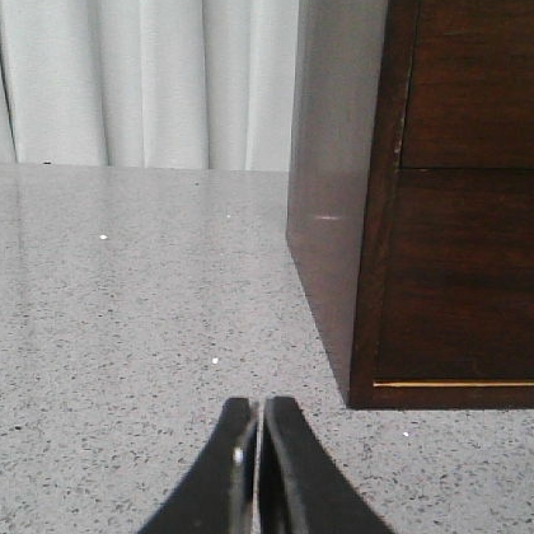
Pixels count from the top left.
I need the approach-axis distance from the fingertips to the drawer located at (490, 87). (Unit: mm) Around 159 mm.
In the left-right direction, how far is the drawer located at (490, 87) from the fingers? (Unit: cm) Right: 9.3 cm.
